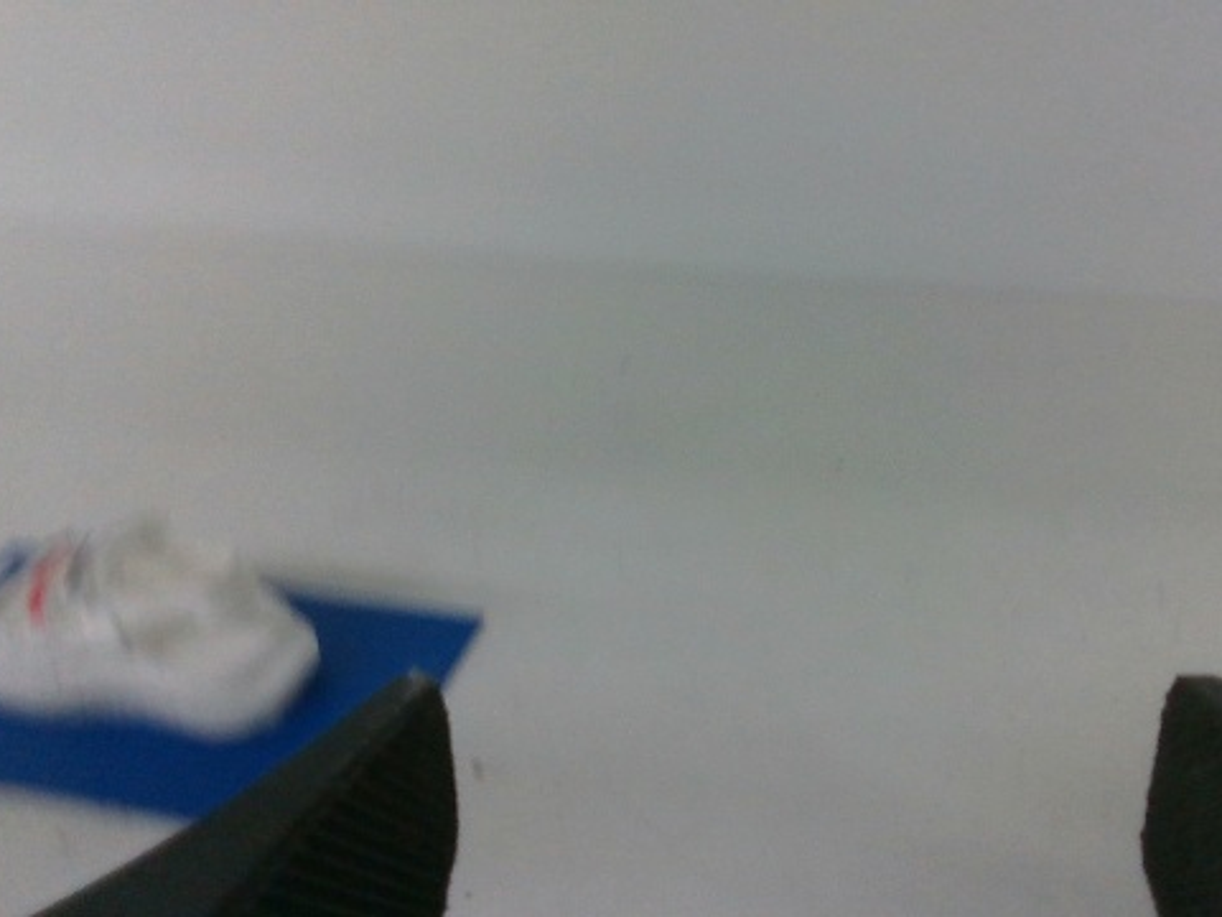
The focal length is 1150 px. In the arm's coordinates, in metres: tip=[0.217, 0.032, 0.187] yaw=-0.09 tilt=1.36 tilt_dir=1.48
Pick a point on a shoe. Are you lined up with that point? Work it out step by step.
Shoe: pixel (131, 627)
Spot straight below the gripper: below the picture
Offset right in the picture: about -0.199 m
Offset up in the picture: about 0.195 m
Picture right, in the arm's axes = (cos(yaw), sin(yaw)) = (cos(-0.09), sin(-0.09)) = (0.996, -0.090)
Picture up, in the arm's axes = (-sin(yaw), cos(yaw)) = (0.090, 0.996)
Move = offset right * picture right + offset up * picture up = -0.199 * (0.996, -0.090) + 0.195 * (0.090, 0.996) = (-0.181, 0.212) m
Target = tip + move = (0.217, 0.032) + (-0.181, 0.212) = (0.036, 0.244) m
Length of the move = sqrt((-0.181)^2 + 0.212^2) = 0.279 m
Lined up (within 0.02 m)? 0.279 >= 0.02, so no
